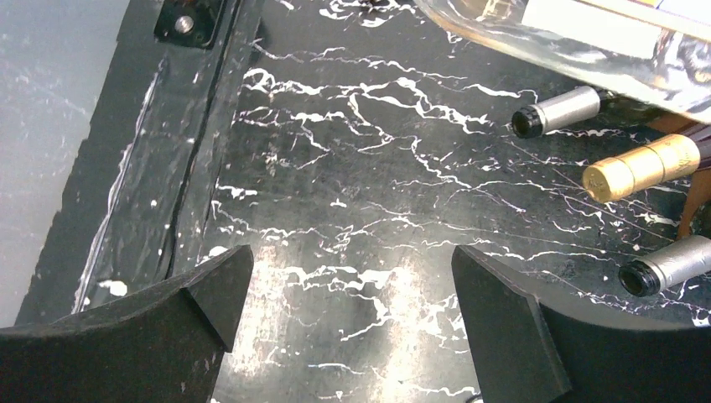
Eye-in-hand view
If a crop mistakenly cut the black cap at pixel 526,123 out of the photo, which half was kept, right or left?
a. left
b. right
a.
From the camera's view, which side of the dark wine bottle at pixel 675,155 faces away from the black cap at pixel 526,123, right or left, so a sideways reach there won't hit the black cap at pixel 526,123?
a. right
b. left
a.
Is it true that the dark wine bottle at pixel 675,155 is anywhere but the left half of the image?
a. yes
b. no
a.
